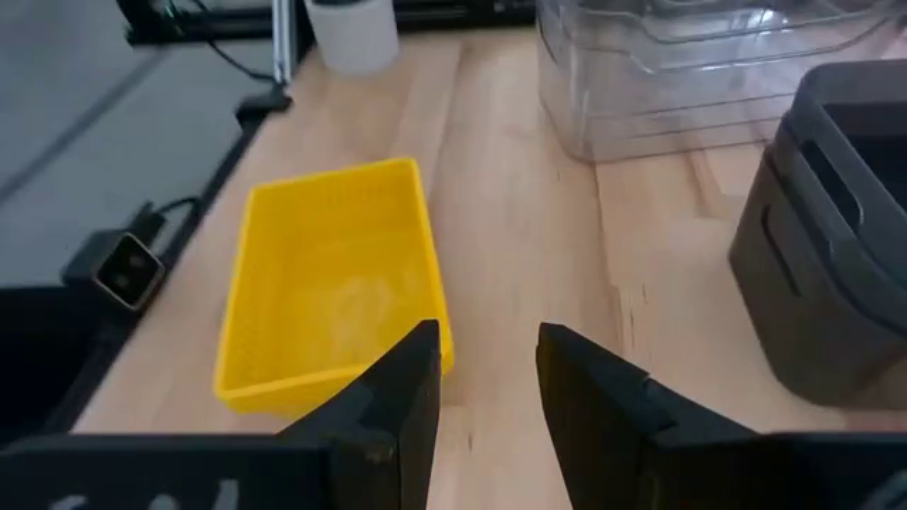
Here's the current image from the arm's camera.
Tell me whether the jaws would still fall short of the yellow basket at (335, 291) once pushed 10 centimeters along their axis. Yep.
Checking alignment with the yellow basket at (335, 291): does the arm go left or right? Left.
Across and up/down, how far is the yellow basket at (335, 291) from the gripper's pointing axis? 9.3 centimeters to the left, then 8.0 centimeters down.
